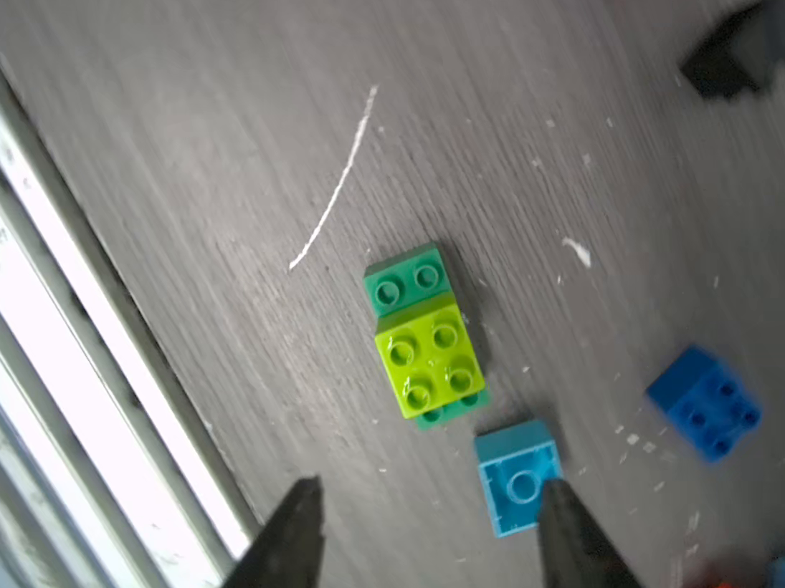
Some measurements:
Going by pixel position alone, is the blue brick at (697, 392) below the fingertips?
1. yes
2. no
2
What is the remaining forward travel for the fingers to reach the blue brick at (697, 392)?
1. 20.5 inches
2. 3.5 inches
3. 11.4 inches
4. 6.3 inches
2
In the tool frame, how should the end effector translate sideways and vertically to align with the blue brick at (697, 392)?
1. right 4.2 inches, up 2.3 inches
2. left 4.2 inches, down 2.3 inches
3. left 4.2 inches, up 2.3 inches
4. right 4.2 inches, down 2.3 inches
4
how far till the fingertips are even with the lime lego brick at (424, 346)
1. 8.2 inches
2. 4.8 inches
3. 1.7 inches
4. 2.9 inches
4
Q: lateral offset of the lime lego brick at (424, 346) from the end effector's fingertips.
left 0.3 inches
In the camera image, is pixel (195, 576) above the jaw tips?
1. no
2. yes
1
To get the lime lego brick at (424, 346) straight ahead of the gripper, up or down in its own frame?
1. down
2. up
1
